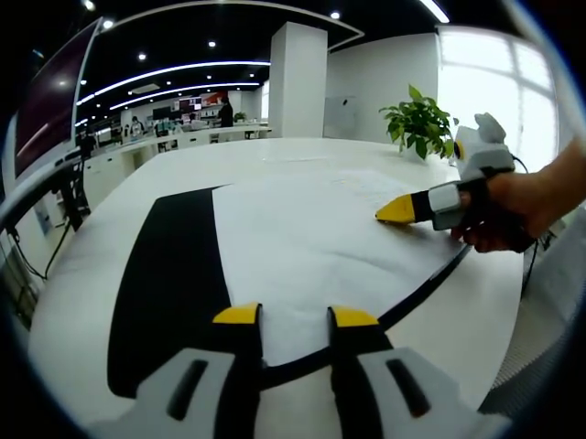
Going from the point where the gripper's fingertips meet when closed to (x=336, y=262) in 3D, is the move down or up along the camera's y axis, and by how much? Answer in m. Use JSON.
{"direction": "up", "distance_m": 0.021}

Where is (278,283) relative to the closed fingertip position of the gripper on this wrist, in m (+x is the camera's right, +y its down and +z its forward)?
(-0.016, -0.009, 0.026)

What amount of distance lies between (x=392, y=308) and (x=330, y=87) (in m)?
4.429

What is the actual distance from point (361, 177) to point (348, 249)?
240 millimetres

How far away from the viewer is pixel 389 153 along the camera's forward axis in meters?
0.883

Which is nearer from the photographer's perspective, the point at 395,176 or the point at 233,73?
the point at 395,176

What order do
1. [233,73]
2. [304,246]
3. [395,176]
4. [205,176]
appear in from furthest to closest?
[233,73], [395,176], [205,176], [304,246]

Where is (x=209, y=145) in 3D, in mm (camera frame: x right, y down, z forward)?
(-428, -365, 845)

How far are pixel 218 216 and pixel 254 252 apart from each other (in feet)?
0.300

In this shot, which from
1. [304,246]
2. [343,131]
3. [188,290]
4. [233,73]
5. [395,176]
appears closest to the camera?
[188,290]

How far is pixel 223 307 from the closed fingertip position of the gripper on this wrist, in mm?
55

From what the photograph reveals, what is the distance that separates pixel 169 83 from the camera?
411.1 centimetres

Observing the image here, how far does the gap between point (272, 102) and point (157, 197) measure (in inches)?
119.86

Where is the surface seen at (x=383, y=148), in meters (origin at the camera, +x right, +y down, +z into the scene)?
(0.530, -0.424, 1.019)

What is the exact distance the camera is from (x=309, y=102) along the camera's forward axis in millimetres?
2596

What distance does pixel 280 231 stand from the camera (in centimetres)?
20.3

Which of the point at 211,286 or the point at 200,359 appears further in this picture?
the point at 211,286

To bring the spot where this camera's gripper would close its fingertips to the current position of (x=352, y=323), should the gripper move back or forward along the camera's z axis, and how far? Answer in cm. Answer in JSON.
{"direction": "back", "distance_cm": 3.2}

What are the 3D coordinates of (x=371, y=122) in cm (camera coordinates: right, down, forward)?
(126.8, -161.5, 273.8)

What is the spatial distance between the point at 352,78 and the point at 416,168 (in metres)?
3.366

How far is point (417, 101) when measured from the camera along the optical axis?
63.7 cm

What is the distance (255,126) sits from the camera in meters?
2.541

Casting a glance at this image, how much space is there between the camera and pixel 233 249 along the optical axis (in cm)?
17.7

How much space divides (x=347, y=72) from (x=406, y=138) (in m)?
3.320

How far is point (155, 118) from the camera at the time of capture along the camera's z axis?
3.816 metres

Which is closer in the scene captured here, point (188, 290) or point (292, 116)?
point (188, 290)

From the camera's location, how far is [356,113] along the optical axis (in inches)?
117.03
